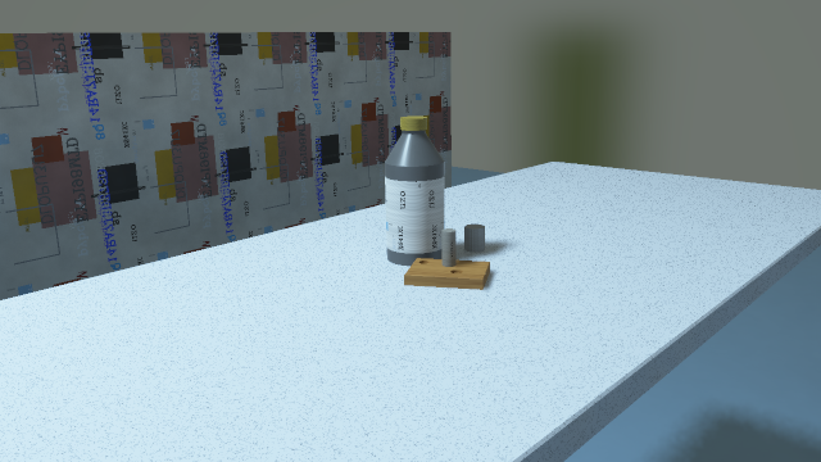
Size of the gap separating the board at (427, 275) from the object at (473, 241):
0.07 metres
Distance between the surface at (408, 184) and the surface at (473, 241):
0.12 metres
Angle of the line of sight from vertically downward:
75 degrees
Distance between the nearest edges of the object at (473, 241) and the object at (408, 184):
0.03 metres
